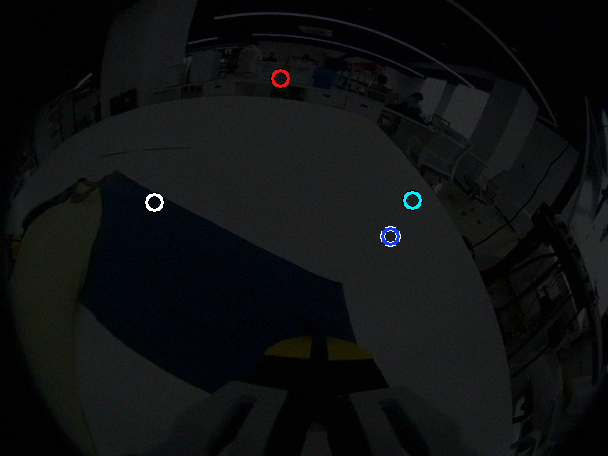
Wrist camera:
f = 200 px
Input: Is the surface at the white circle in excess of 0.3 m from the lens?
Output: No.
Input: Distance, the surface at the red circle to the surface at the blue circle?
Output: 2.305 m.
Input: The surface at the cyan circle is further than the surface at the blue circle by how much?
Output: 0.071 m.
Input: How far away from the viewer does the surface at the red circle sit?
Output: 1.599 m.
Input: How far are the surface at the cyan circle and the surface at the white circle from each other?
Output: 0.353 m.
